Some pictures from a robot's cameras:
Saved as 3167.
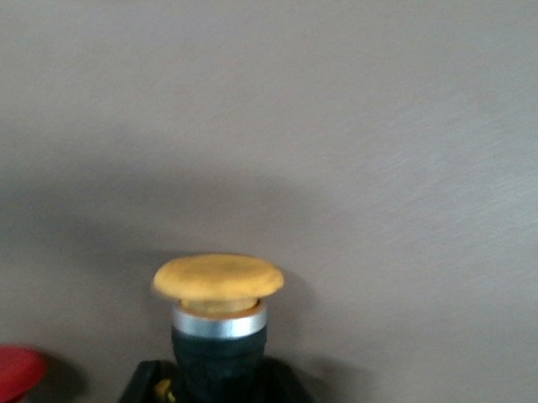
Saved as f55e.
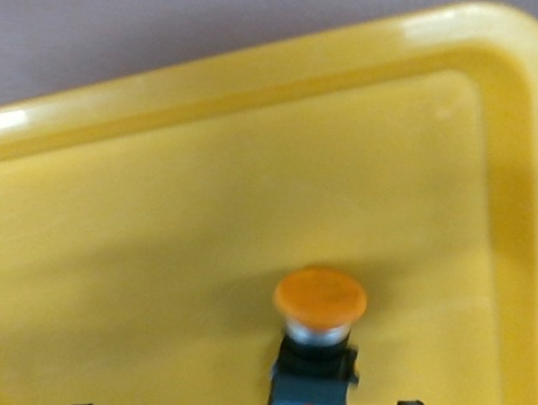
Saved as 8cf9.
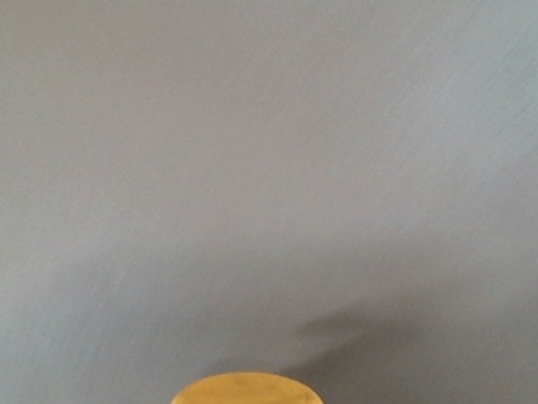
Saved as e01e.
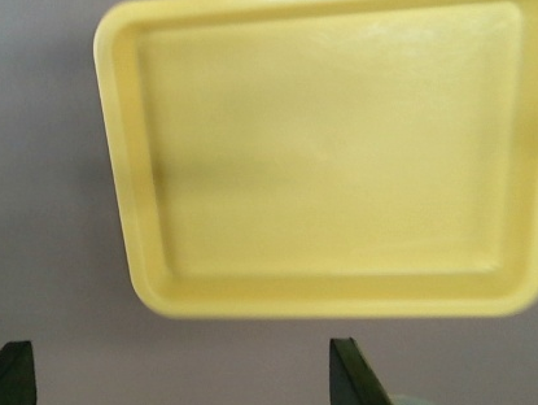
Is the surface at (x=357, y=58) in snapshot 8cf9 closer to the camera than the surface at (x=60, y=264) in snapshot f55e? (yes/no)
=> Yes.
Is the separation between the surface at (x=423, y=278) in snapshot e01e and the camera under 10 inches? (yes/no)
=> No.
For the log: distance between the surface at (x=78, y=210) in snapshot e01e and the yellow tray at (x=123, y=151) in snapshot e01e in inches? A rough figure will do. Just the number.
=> 4
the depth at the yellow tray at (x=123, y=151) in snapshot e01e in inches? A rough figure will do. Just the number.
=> 15
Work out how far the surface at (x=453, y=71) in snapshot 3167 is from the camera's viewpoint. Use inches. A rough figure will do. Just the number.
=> 6
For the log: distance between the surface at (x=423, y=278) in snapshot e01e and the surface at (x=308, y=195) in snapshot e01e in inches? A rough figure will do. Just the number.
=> 5
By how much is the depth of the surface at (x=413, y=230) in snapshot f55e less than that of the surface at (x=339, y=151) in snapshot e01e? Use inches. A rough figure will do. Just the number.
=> 7
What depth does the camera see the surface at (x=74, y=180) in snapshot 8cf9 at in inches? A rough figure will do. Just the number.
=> 8
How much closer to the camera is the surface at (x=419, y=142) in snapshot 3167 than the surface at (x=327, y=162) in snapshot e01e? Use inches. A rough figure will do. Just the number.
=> 10
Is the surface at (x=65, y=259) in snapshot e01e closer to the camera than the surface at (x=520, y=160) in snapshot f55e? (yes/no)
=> No.
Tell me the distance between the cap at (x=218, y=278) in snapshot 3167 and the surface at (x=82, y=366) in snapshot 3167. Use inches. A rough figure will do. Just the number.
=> 3
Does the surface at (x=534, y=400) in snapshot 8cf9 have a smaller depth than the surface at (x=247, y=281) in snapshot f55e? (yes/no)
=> Yes.
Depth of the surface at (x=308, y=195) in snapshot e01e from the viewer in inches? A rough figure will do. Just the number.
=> 17
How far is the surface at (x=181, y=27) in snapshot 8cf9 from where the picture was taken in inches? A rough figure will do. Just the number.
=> 8
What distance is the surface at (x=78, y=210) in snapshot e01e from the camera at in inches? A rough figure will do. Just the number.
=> 17
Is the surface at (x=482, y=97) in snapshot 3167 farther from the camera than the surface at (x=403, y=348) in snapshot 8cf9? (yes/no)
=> No.
